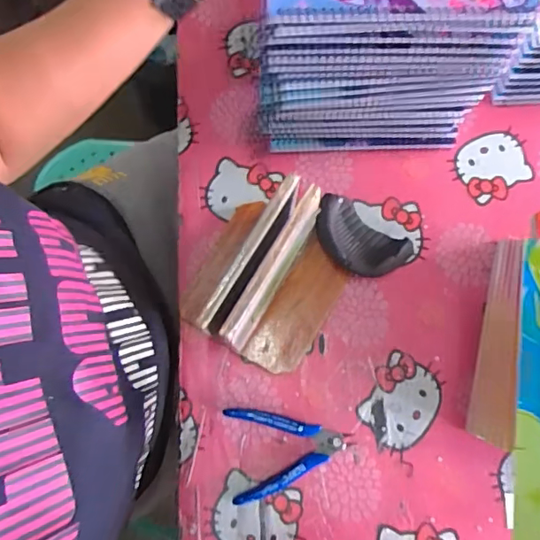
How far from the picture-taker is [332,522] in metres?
0.478

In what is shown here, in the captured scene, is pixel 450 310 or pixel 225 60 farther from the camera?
pixel 225 60

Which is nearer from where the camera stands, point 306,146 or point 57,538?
point 57,538

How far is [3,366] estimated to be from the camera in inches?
10.02

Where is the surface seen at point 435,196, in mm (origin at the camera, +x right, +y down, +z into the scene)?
(178, -79, 555)

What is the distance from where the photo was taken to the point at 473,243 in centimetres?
54.5

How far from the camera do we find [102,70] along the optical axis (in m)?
0.374

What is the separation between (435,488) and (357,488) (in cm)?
7.4

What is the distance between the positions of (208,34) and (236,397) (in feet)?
1.377

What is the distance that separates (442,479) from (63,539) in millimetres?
361

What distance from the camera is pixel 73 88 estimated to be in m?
0.378

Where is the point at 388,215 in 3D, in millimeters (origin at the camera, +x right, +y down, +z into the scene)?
(126, -58, 550)

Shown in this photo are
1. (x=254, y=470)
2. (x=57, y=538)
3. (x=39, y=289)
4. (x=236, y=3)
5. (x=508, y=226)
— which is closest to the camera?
(x=57, y=538)

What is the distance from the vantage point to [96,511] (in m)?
0.282

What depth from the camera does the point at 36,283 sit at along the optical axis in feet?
0.917

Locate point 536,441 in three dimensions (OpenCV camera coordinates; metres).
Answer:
(0.165, 0.106, 0.319)

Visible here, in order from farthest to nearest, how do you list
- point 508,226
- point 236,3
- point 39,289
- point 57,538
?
1. point 236,3
2. point 508,226
3. point 39,289
4. point 57,538

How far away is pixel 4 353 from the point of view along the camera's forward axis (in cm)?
25.7

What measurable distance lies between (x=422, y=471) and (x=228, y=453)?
0.185 metres

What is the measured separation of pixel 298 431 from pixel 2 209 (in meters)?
0.327

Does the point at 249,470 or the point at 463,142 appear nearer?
the point at 249,470

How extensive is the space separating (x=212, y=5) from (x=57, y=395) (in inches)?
20.33

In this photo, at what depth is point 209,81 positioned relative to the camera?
0.588m
